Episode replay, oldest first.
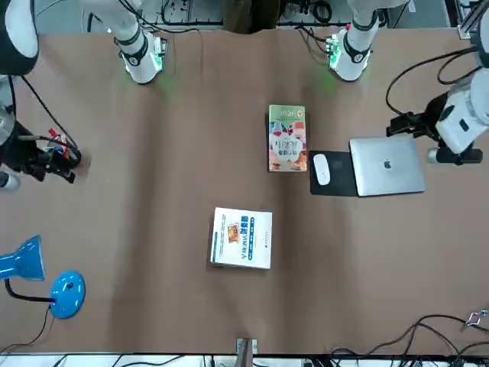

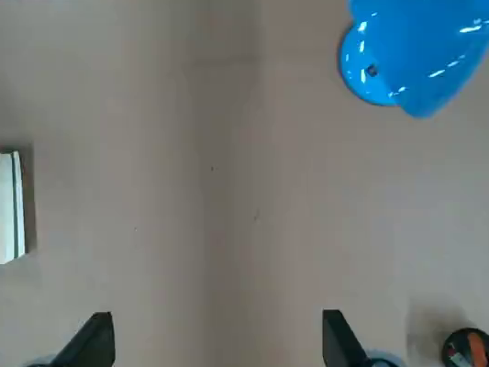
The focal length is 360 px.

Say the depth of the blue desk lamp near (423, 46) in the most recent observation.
23.6 cm.
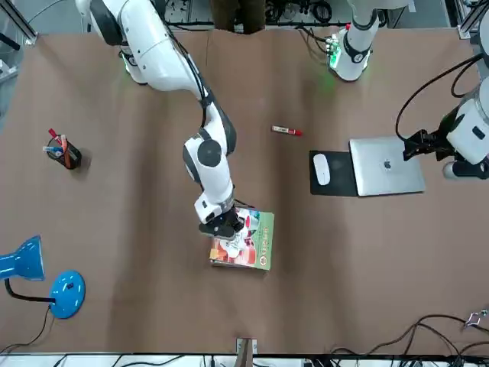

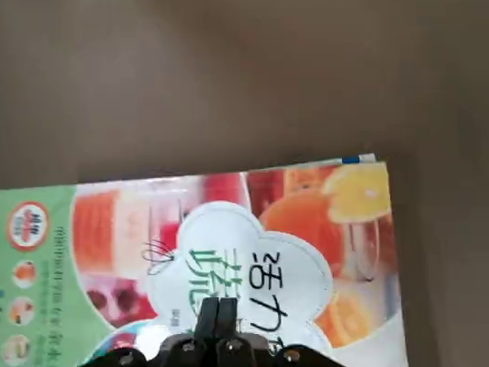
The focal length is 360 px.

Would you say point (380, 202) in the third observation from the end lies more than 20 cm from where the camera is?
Yep.
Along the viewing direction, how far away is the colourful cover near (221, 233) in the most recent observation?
19.6 cm.
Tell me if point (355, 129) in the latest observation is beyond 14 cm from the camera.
Yep.
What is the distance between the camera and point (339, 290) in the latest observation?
17.9 cm.
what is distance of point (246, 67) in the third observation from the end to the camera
53.8 cm.
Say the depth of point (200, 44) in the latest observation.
27.8 cm.
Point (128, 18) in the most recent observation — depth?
29.5 cm.
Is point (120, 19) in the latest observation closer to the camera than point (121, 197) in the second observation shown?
Yep.
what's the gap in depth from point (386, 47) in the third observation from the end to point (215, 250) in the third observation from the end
30.9 cm.
